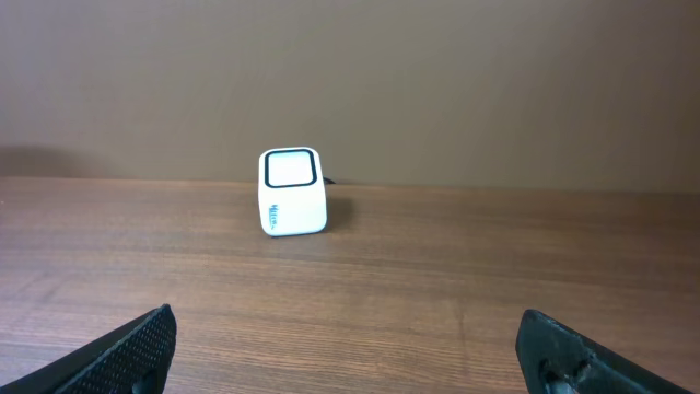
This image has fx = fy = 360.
The width across the white rounded-rectangular scanner works out to 8.8cm.
